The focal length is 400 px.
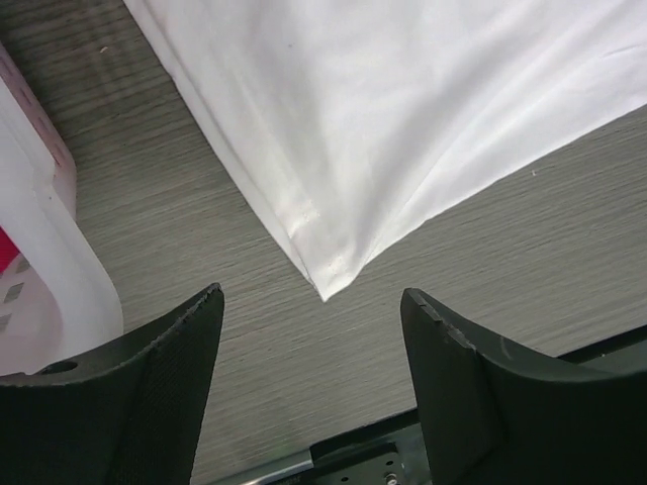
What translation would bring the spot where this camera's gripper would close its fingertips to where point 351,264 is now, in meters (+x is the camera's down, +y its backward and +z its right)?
(-0.008, -0.064, 0.018)

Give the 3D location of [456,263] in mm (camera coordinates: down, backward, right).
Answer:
(12, -252, 84)

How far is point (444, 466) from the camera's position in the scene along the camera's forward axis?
102 millimetres

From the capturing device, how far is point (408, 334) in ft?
0.451

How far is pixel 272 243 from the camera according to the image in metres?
0.219

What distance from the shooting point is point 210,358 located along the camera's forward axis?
0.428ft

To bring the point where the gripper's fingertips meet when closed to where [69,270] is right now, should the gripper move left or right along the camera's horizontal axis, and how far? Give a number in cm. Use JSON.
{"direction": "left", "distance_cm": 5.5}

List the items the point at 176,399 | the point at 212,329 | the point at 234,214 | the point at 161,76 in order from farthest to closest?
the point at 234,214
the point at 161,76
the point at 212,329
the point at 176,399

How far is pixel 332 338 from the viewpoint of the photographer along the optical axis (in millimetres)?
262

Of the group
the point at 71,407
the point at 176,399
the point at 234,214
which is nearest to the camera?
the point at 71,407

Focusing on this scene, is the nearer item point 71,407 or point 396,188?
point 71,407

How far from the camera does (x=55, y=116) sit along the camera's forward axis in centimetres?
16.8

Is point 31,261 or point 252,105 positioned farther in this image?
point 252,105

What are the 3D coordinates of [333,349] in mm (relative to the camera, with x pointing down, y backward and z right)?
(70, -267, 6)

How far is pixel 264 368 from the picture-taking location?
0.263 metres

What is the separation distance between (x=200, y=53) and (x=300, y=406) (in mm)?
237

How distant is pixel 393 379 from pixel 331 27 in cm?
23.6

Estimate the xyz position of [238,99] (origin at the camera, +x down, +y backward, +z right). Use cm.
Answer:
(-6.5, -17.6, -3.9)

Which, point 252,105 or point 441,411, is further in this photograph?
point 252,105

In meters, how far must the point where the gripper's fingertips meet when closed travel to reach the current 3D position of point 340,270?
0.066

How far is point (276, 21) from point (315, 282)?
0.127m

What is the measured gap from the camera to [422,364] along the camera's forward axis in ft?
0.398

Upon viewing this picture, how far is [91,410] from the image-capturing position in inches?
2.40

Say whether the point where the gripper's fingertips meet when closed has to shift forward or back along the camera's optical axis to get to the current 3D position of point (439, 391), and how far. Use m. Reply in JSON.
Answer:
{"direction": "back", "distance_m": 0.044}

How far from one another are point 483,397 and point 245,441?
262 mm

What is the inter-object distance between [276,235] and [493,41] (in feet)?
0.471

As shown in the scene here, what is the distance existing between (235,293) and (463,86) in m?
0.165
